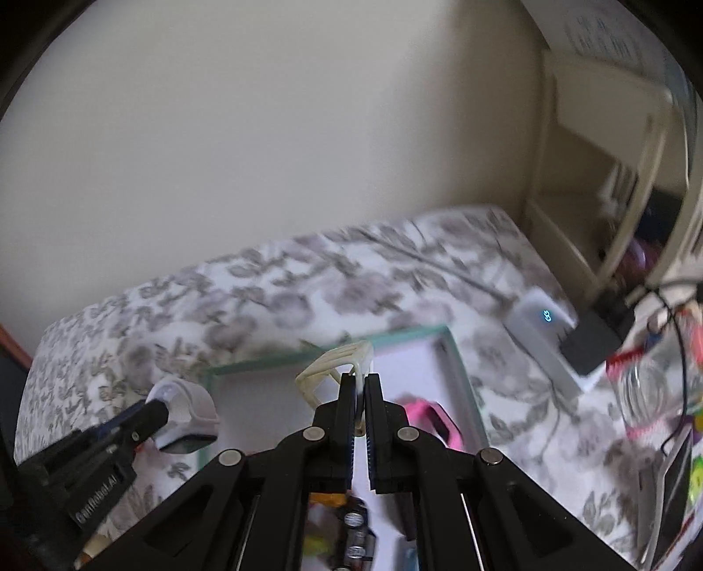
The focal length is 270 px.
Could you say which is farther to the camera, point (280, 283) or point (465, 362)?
point (280, 283)

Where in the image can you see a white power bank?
[545,343]

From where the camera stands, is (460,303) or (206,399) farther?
(460,303)

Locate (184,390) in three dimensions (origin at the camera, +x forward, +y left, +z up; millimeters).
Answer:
(135, 104, -49)

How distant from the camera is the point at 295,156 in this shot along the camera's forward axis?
314mm

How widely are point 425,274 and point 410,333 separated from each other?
0.331ft

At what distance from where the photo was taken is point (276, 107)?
0.26 m

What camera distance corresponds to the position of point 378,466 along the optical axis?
0.07 m

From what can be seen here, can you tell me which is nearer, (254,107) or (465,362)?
(465,362)

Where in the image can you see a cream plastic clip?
[338,364]

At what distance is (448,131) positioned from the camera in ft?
1.00

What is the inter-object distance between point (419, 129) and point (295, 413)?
0.37 m

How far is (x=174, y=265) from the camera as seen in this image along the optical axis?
0.39 metres

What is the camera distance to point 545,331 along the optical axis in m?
0.20

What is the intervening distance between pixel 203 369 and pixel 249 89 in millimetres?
344

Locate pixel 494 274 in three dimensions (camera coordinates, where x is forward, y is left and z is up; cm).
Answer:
(29.0, -16.4, 4.2)

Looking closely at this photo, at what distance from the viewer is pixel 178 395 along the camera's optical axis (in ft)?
0.43

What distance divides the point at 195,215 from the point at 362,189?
257mm

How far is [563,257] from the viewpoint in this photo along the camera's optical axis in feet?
1.02
